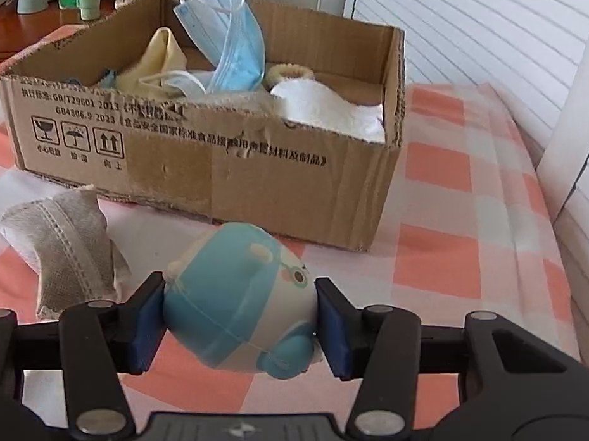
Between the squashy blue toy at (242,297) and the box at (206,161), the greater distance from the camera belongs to the box.
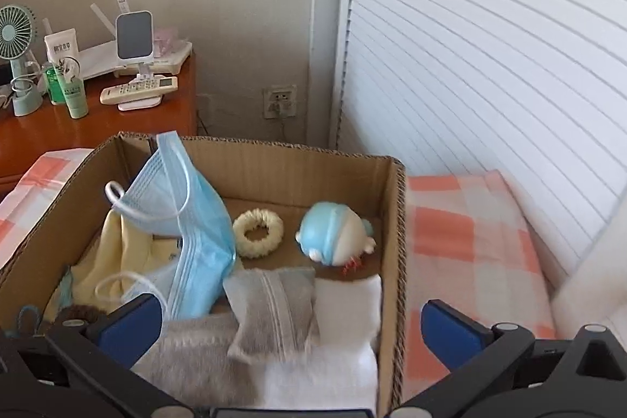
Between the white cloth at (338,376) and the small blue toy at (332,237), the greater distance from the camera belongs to the small blue toy.
